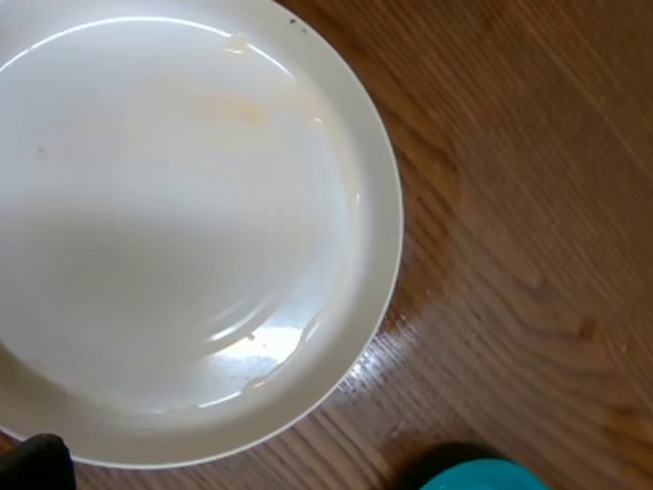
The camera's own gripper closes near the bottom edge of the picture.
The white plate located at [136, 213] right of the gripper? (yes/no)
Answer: No
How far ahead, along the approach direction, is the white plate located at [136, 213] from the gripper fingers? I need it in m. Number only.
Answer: 0.156
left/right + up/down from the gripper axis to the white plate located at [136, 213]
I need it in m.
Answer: left: 0.093, down: 0.022
